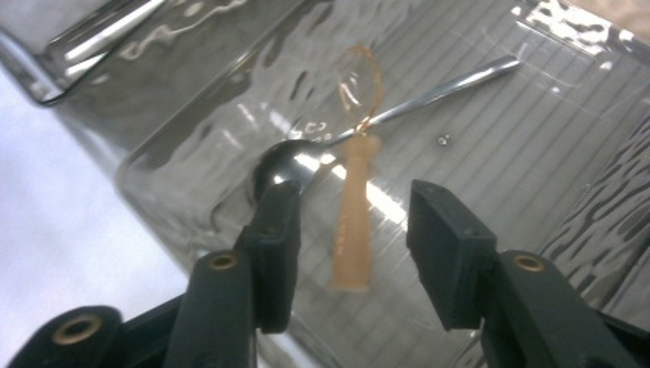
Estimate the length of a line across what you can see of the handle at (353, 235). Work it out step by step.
True span: about 8.1 cm
Endpoints: (349, 290), (361, 136)
Span in pixels = sqrt((361 - 349)^2 + (290 - 136)^2) = 154 px
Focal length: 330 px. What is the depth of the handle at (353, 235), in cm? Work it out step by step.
Depth = focal length * true span / span in pixels = 330 * 8.1 / 154 = 17.4 cm
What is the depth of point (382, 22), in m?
0.203
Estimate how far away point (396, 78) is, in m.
0.210
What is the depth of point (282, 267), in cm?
7.4
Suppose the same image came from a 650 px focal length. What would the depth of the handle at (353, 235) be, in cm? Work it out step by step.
Depth = focal length * true span / span in pixels = 650 * 8.1 / 154 = 34.2 cm
